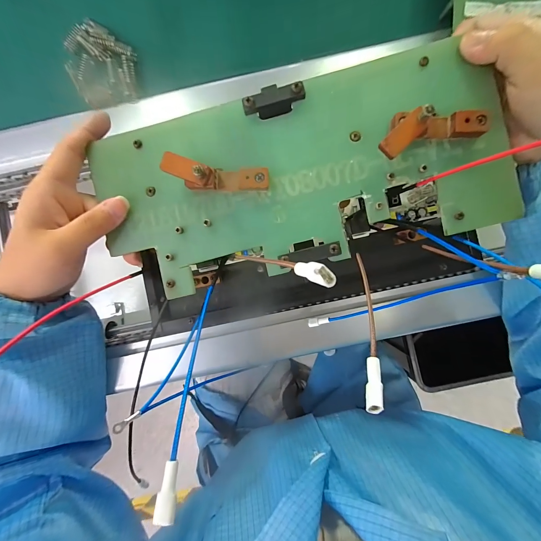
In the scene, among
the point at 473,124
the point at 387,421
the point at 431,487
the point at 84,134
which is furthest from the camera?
the point at 387,421

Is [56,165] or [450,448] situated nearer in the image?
[56,165]

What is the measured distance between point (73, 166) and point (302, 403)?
39.4 cm

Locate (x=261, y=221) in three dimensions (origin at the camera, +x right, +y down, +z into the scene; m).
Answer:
(-0.006, -0.036, 0.188)

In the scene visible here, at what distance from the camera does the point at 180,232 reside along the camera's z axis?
189mm

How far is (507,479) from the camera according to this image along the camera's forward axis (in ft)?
0.608

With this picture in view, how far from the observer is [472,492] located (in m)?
0.195

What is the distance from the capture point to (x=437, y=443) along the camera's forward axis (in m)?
0.244

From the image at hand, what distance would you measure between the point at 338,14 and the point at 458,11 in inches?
5.00

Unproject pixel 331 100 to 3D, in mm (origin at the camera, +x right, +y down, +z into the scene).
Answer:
(44, -123, 182)

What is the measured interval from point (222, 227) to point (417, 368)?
763mm

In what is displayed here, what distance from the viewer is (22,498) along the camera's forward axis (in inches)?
8.57

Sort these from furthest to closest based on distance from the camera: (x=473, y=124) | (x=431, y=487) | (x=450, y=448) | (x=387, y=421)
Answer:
(x=387, y=421), (x=450, y=448), (x=431, y=487), (x=473, y=124)

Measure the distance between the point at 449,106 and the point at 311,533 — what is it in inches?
11.92

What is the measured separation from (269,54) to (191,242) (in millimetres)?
287

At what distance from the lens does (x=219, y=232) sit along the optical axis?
0.191 m

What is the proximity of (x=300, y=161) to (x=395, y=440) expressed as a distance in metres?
0.290

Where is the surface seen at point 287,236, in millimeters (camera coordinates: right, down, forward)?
(12, -25, 188)

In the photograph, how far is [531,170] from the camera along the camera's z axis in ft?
0.629

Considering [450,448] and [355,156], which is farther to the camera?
[450,448]

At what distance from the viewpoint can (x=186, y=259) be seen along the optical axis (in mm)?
193

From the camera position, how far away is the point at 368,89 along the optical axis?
0.180 metres

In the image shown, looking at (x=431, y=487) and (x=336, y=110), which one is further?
(x=431, y=487)
